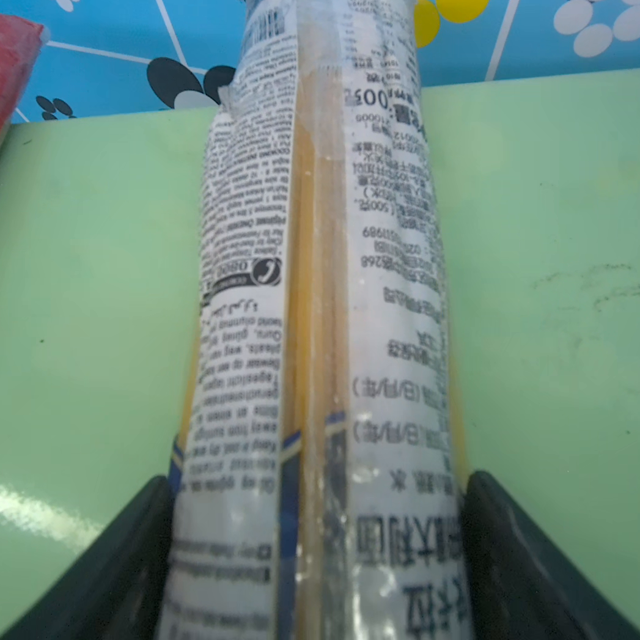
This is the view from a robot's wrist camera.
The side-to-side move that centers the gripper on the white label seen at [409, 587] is 16 mm right.
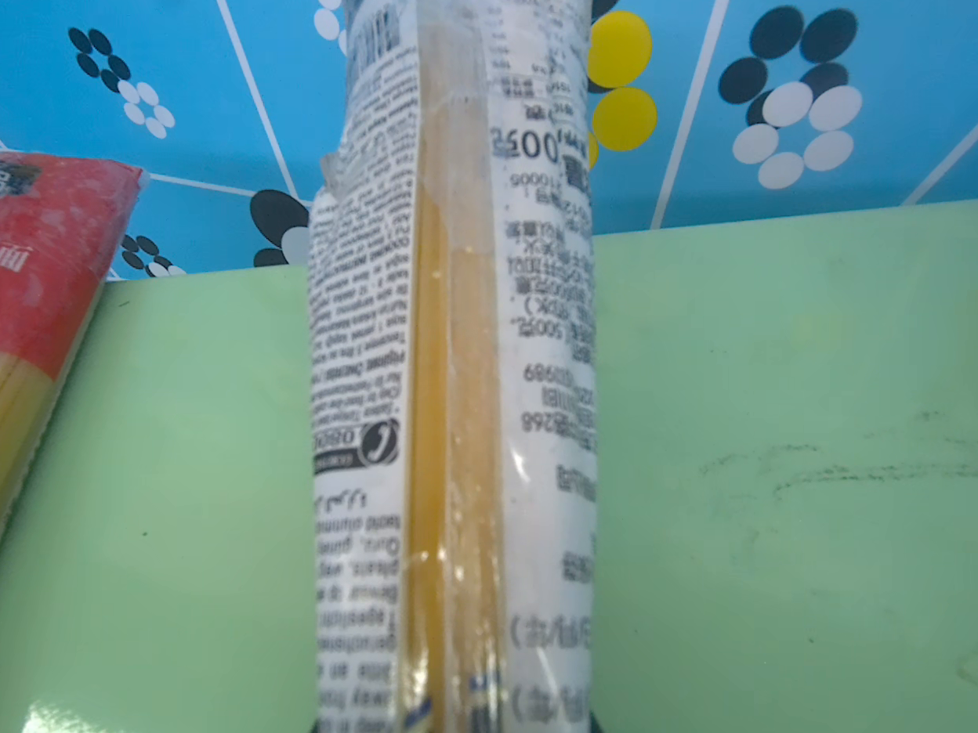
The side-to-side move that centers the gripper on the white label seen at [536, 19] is 19 mm right.
